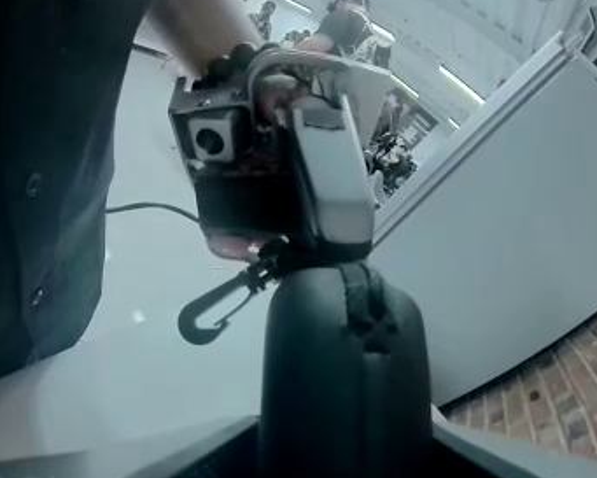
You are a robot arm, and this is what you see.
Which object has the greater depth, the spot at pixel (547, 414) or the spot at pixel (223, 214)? The spot at pixel (547, 414)
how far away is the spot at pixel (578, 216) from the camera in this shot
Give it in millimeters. 397 mm
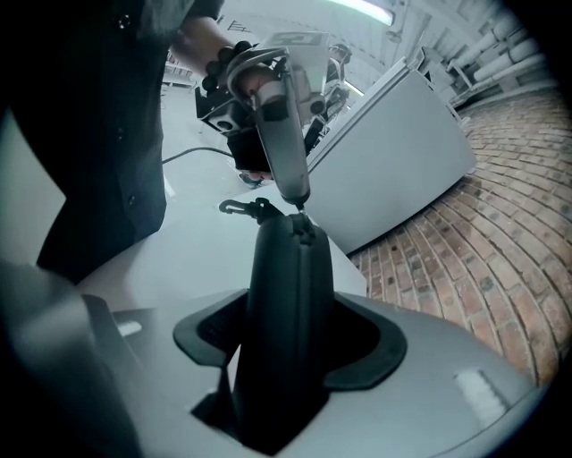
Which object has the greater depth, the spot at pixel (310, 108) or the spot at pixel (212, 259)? The spot at pixel (212, 259)
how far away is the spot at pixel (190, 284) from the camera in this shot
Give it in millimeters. 197 mm
